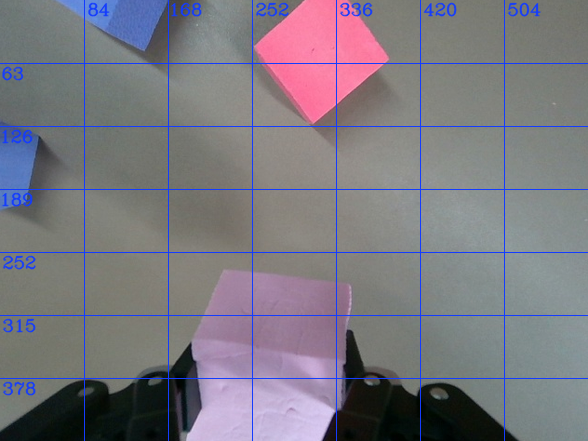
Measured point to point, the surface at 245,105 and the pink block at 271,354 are 21.3 cm apart.
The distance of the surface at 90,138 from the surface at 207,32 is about 12.6 cm.
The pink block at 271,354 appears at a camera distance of 12.7 cm.
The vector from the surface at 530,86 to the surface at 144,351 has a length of 40.9 cm.
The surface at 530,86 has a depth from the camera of 28.1 cm.
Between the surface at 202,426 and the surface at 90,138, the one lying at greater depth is the surface at 90,138.
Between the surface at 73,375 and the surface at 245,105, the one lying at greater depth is the surface at 73,375.
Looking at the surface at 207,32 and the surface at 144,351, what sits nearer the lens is the surface at 207,32.
